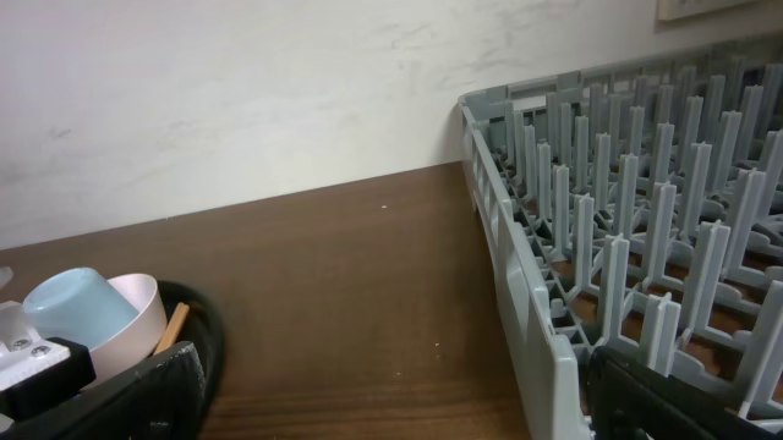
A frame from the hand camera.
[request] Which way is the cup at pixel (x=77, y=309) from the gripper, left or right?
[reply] left
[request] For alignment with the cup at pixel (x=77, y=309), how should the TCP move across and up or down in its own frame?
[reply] left 9.9 in, then down 5.0 in
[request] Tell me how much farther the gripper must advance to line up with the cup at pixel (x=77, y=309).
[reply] about 7.3 in
